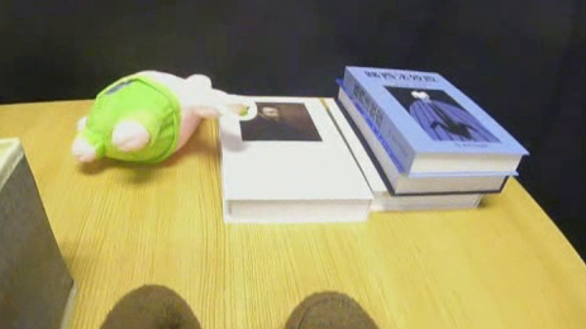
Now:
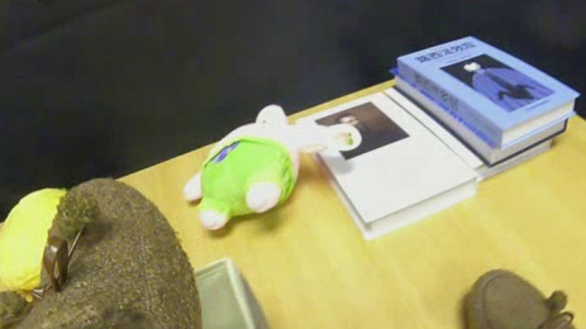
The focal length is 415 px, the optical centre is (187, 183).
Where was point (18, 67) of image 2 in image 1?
out of view
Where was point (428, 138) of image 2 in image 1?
[340, 149]
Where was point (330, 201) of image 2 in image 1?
[211, 177]
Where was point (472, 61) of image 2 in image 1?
[424, 91]
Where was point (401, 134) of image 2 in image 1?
[315, 137]
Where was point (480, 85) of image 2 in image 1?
[417, 111]
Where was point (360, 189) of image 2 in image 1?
[237, 168]
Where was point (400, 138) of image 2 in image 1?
[311, 140]
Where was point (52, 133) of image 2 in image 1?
out of view
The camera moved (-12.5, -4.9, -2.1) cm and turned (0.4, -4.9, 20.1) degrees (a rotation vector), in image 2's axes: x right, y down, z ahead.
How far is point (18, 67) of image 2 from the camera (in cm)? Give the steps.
Same point in image 1: out of view, so can't triangulate
Estimated depth ~ 66.5 cm
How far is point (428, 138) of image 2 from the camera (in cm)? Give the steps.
Same point in image 1: (340, 149)
Lens distortion: too large to triangulate
Estimated depth ~ 49.6 cm
